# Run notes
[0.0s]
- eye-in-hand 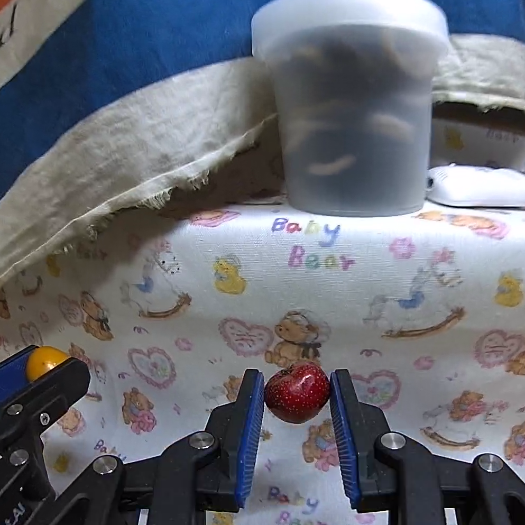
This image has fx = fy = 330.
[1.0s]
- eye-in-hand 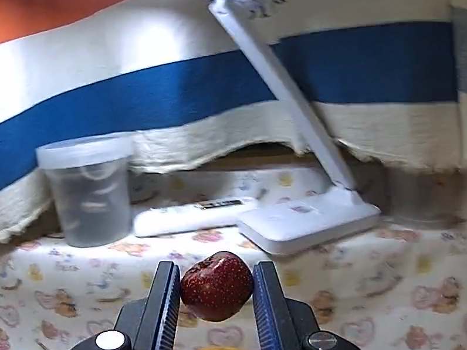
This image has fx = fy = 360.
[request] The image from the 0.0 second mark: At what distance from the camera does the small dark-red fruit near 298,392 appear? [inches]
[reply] Approximately 4.5in.
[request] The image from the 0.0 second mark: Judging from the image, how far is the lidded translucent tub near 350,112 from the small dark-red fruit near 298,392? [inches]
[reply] Straight line: 4.6in.
